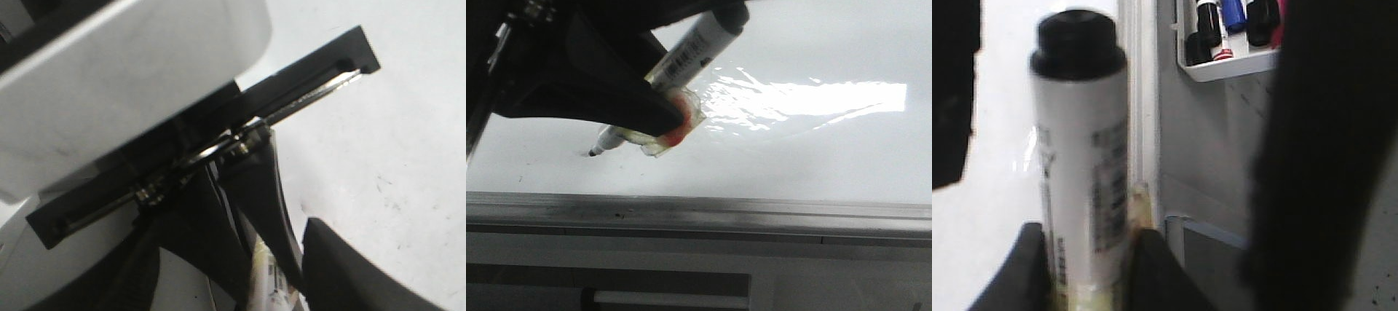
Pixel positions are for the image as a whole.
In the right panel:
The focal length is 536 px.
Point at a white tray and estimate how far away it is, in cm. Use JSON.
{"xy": [1229, 65], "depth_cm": 40.3}
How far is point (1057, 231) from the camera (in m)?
0.095
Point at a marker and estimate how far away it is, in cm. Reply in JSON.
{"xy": [1076, 149], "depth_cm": 8.7}
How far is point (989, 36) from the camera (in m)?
0.235
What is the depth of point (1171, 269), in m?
0.094
